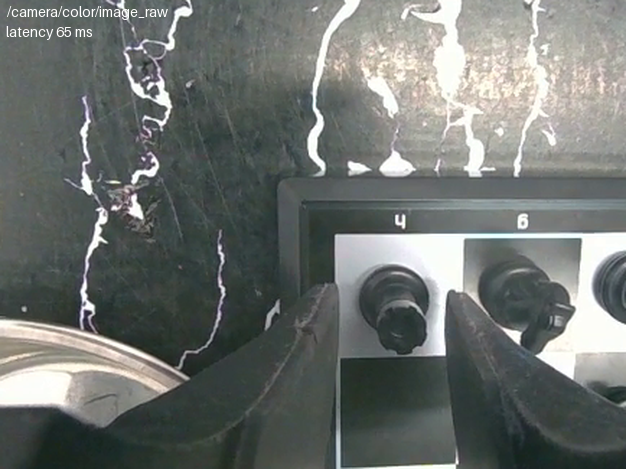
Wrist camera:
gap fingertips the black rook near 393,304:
0.3 centimeters
